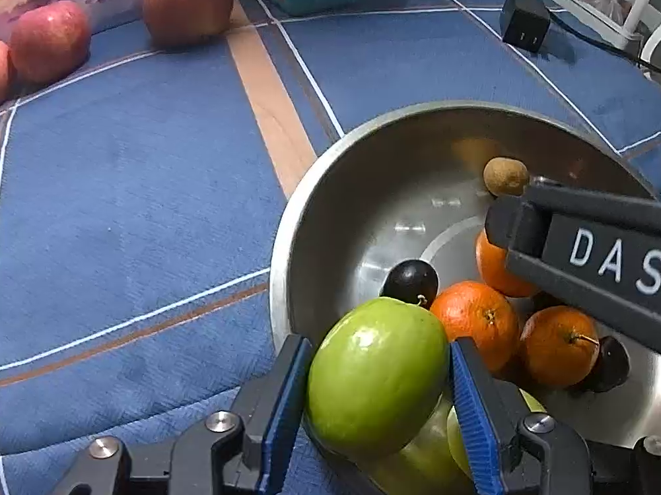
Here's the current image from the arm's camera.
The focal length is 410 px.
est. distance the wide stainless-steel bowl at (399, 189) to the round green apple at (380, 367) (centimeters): 13
